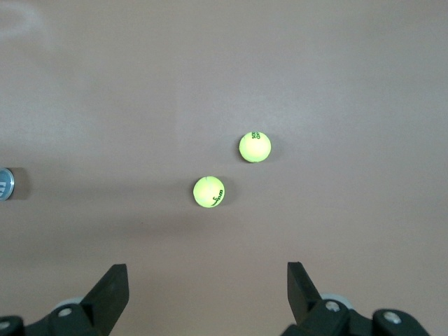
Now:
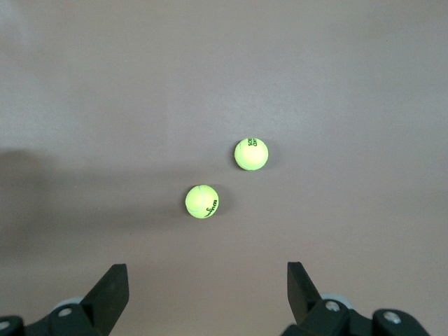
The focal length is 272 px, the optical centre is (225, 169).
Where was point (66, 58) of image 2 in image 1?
[85, 60]
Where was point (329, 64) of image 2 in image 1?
[328, 62]
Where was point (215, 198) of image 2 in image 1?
[221, 188]
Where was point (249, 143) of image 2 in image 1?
[253, 136]
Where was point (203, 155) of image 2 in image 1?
[210, 148]
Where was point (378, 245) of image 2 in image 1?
[378, 235]
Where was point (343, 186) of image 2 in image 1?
[343, 178]
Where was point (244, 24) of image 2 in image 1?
[248, 27]
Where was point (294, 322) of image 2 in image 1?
on the gripper
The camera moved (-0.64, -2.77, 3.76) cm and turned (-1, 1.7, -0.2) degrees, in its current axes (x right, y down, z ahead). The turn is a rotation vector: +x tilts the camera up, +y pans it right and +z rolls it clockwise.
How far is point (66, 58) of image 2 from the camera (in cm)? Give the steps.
Same point in image 1: (85, 60)
Lens distortion: small
Corrected for the turn = (85, 60) rotated by (1, -1.7, 0.2) degrees = (74, 52)
Shift in x = 74 - 66 = 8 px, too small to triangulate
Depth ≈ 55.0 cm
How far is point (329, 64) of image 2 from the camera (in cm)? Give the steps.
Same point in image 1: (328, 62)
Lens distortion: small
Corrected for the turn = (328, 62) rotated by (1, -1.7, 0.2) degrees = (320, 58)
Shift in x = 320 - 329 = -9 px, too small to triangulate
Depth ≈ 56.7 cm
